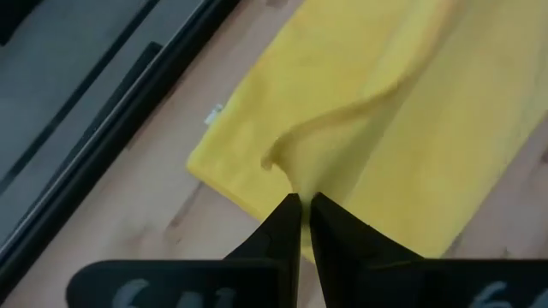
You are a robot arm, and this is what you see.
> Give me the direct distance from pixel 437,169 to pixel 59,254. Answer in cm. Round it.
34
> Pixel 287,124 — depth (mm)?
240
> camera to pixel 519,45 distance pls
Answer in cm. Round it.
21
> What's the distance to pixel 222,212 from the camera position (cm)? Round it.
23
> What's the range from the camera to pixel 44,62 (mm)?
1716
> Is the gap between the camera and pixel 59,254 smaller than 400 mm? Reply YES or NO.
YES
